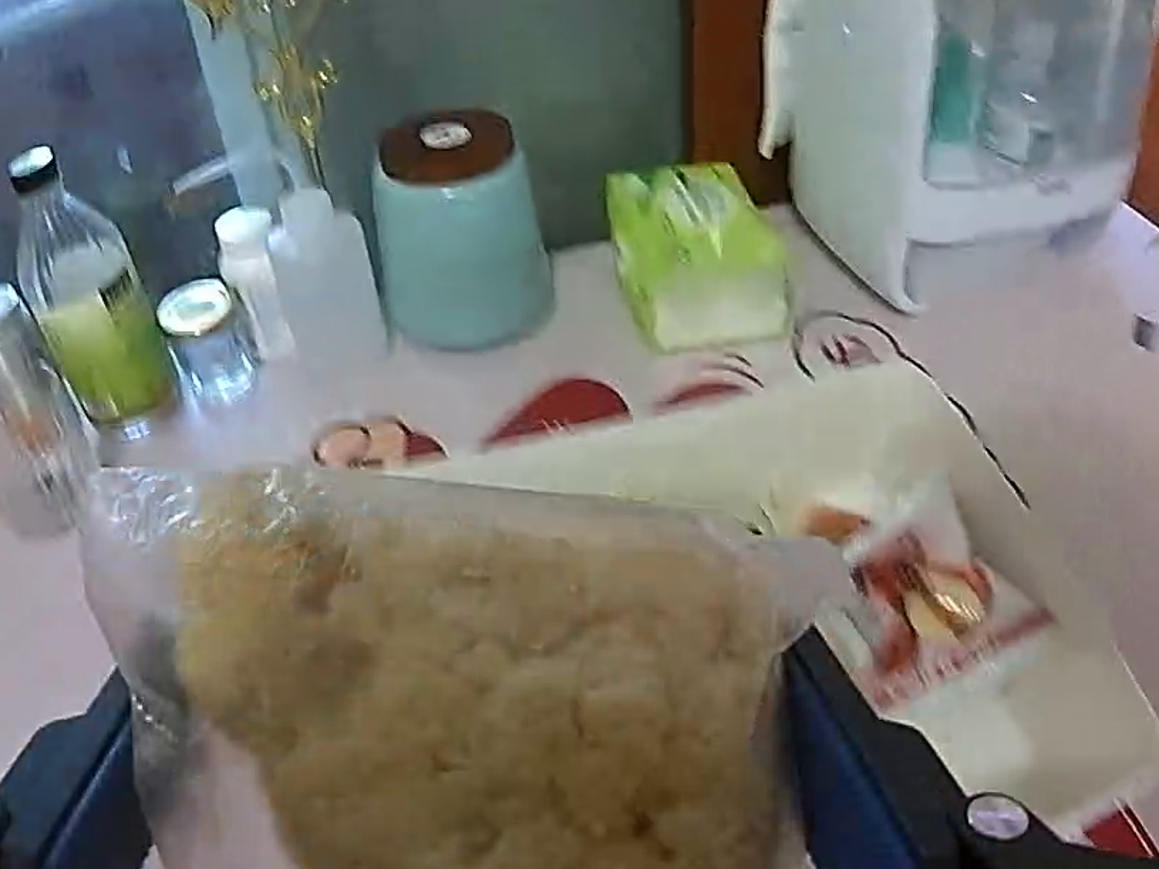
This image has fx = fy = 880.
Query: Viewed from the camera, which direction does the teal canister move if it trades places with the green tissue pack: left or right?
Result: Right
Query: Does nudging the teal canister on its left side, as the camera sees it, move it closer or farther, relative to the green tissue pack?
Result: Closer
